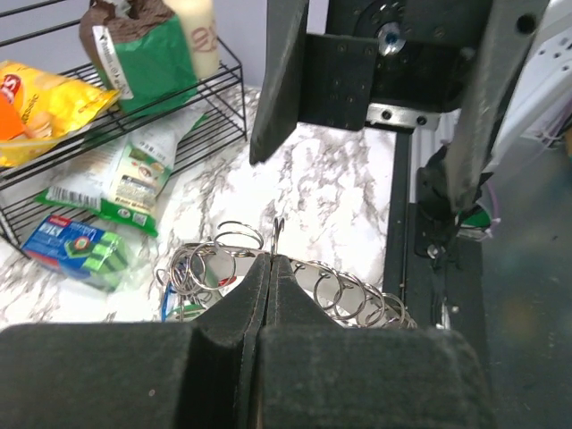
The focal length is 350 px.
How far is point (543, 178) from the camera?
70.2 centimetres

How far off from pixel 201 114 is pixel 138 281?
320 mm

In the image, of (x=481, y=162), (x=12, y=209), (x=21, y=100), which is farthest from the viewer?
(x=12, y=209)

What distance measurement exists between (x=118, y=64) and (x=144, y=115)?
93mm

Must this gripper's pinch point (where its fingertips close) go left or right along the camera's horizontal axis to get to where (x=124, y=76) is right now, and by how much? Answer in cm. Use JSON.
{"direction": "left", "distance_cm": 21.4}

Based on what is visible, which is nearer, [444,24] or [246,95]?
[444,24]

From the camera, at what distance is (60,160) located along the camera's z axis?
1.556ft

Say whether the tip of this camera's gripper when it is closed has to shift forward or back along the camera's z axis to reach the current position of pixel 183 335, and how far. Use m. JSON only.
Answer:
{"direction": "back", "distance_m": 0.113}

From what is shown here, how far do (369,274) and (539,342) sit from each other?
0.870ft

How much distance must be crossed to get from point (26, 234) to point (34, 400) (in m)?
0.653

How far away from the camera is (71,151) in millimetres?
497

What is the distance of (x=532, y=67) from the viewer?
0.417 metres

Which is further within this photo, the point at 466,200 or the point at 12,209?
the point at 12,209

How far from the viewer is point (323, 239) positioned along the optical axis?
0.595 meters

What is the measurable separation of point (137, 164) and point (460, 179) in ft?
1.677

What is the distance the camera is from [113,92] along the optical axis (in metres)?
0.484

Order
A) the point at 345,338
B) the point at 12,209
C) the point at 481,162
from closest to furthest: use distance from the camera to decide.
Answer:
the point at 345,338 < the point at 481,162 < the point at 12,209

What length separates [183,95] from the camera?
545 mm

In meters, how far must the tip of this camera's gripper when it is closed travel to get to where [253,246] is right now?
0.434

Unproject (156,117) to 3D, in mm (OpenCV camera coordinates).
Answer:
(-203, -156, 537)

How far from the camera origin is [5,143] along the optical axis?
40.4 cm

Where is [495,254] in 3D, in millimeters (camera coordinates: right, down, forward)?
(356, 61, 596)

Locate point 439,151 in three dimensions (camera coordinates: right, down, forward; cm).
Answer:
(23.5, -10.5, 54.3)

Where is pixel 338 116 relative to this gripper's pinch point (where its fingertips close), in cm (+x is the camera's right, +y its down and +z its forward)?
(3.6, -7.9, 5.8)

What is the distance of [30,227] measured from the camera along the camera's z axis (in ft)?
1.830

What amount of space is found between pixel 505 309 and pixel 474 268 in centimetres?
7.6

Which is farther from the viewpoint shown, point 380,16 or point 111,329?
point 380,16
